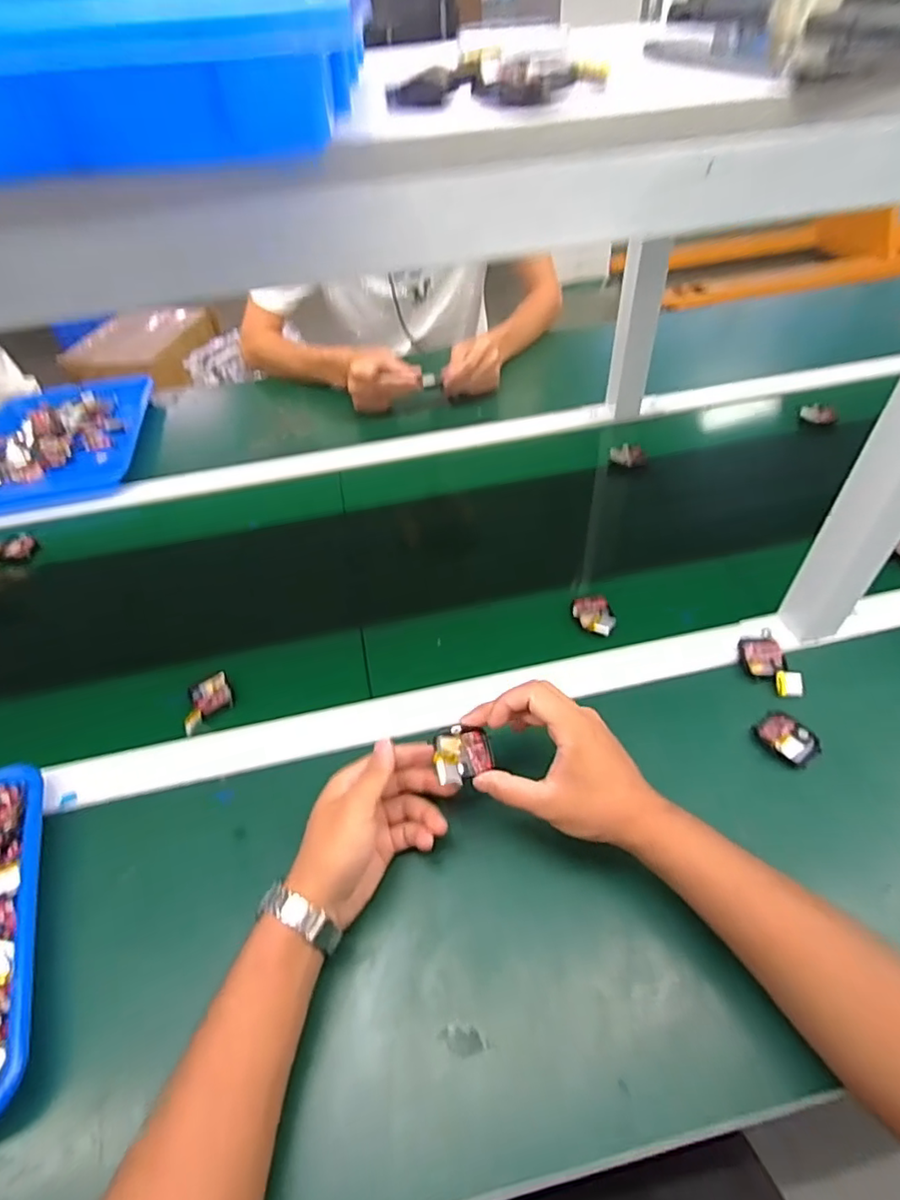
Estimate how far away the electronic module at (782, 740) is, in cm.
49.7
